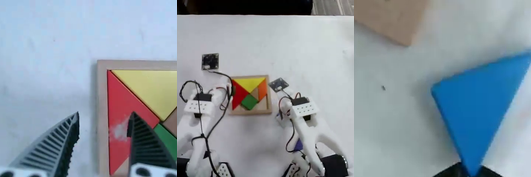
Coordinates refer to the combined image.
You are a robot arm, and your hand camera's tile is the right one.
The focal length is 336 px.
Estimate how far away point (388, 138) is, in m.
0.123
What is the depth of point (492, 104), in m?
0.111
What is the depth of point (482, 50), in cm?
10.9
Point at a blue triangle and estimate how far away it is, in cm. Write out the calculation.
Position in the image: (481, 99)
Endpoints: (436, 82), (504, 115)
Span in pixels = √((504 − 436)² + (115 − 82)²) = 76 px
Physical span ≈ 2.5 cm
Distance from the camera = focal length × physical span / span in pixels = 336 × 2.5 / 76 = 11.1 cm
